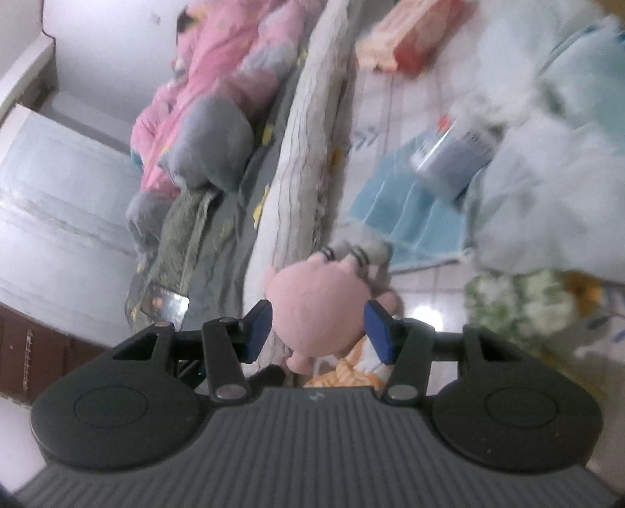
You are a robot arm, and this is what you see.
farther of the white bottle-like pack at (453,148) and the surface at (139,160) ... The surface at (139,160)
depth to the surface at (275,232) ... 35cm
the white bottle-like pack at (453,148) / the surface at (300,320) distance ... 19cm
est. distance the surface at (197,36) to the surface at (549,209) ... 163cm
line length the surface at (127,124) to the surface at (139,160) ... 216cm
the surface at (197,36) observed depth ... 114cm
